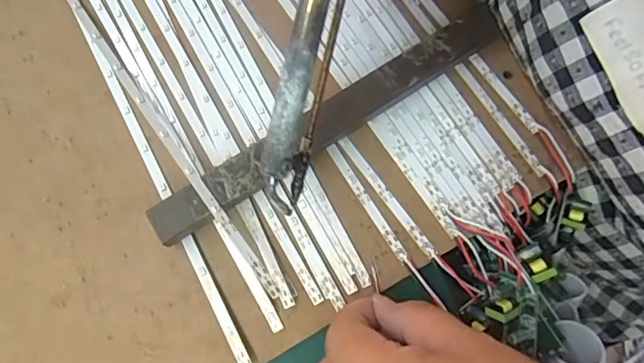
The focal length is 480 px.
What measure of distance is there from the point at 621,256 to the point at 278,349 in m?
0.208

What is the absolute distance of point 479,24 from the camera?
0.267m

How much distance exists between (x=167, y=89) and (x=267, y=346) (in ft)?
0.494

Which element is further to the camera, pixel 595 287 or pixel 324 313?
pixel 595 287

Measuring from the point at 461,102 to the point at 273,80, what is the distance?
0.109 metres

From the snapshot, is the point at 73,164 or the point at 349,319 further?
the point at 73,164

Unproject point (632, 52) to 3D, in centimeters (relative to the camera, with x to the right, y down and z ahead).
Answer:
(12.6, -5.3, 20.1)

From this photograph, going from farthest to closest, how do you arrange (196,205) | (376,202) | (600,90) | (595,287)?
(595,287)
(376,202)
(196,205)
(600,90)

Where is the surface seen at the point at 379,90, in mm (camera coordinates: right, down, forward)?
(30, -50, 259)

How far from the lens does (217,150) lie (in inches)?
10.42

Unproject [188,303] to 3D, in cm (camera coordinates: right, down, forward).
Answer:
(-7.1, 6.3, 25.2)

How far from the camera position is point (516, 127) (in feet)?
0.910

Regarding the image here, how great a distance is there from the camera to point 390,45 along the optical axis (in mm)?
281

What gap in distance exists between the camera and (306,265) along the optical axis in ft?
0.837

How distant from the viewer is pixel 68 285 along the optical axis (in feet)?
0.812

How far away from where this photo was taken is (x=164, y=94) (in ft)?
0.879

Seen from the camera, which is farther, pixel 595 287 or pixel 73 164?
pixel 595 287

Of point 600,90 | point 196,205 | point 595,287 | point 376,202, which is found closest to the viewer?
point 600,90

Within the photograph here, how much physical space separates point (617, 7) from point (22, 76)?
0.304 m

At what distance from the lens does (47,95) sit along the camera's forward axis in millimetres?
265

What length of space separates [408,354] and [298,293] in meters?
0.076

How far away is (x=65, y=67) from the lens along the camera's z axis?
0.266 m

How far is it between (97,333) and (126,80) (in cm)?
13.5
